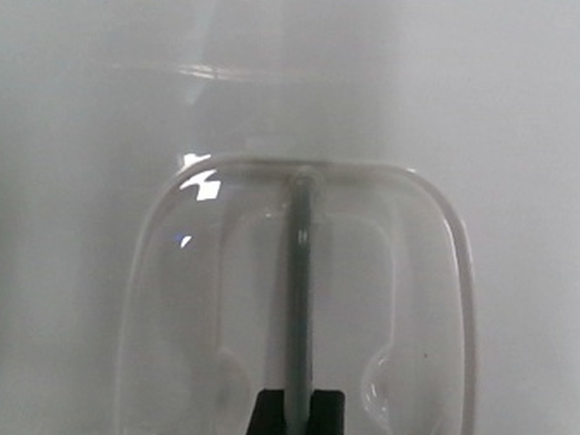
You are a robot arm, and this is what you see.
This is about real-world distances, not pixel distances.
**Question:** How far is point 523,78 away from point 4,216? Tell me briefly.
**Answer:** Point 523,78 and point 4,216 are 6.2 inches apart.

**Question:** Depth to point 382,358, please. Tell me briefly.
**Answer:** The distance from the camera to point 382,358 is 8.2 inches.

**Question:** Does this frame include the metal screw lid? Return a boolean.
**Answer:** False

